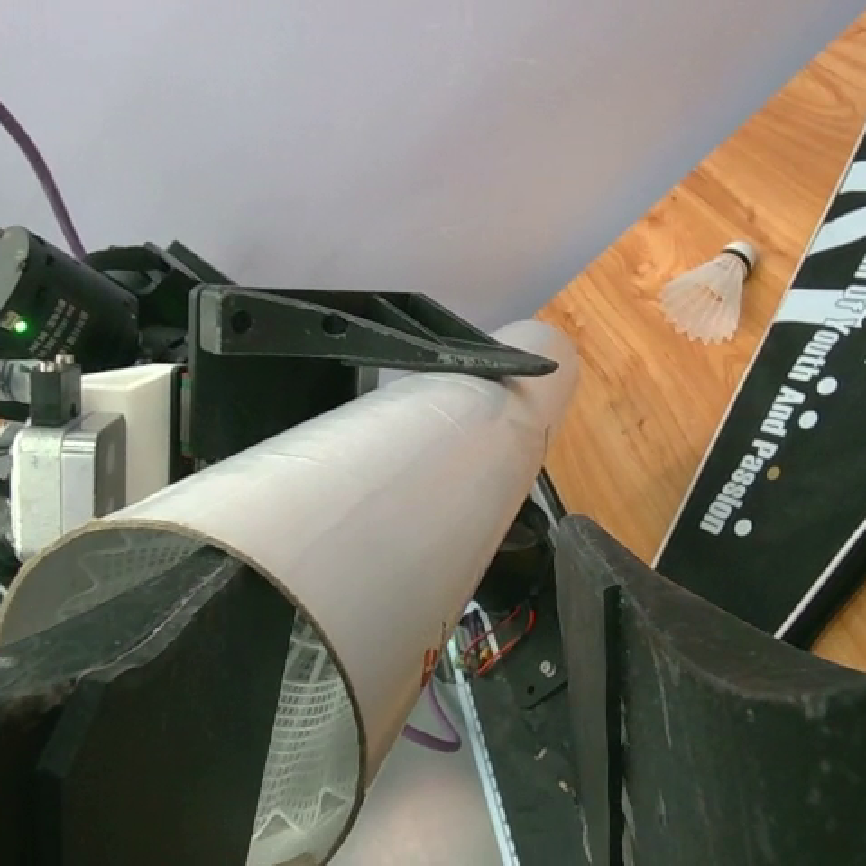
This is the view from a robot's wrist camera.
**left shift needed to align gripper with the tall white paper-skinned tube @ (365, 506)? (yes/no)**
Yes.

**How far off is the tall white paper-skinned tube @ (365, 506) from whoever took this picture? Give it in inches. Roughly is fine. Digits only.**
6

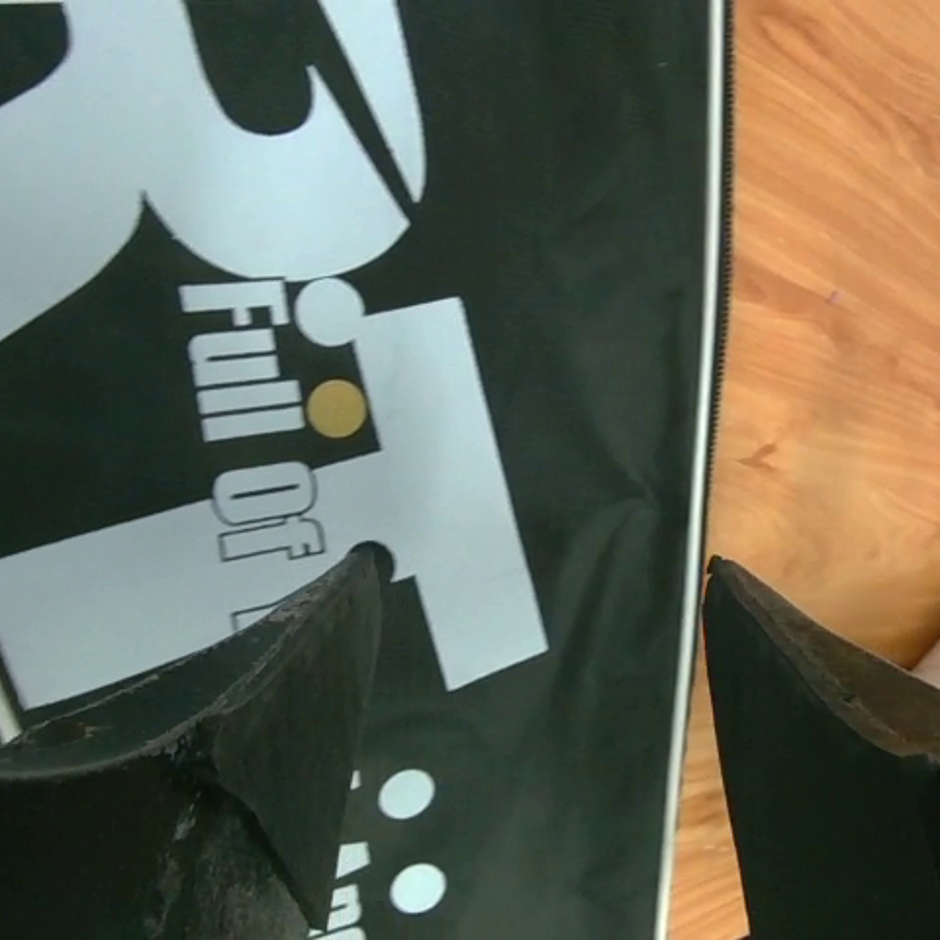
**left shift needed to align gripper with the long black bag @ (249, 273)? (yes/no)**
Yes.

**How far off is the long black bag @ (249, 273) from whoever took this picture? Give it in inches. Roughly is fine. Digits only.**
6

